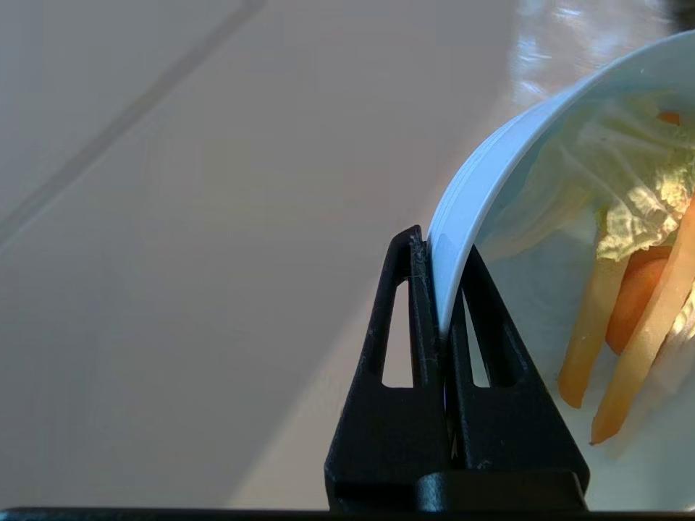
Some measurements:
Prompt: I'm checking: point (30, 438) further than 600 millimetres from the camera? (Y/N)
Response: N

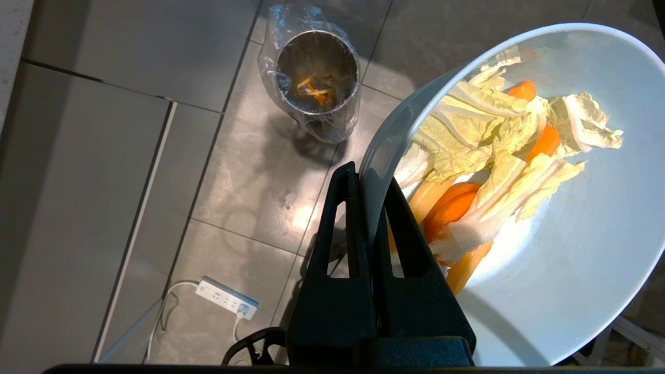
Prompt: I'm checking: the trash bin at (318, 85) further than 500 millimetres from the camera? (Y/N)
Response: Y

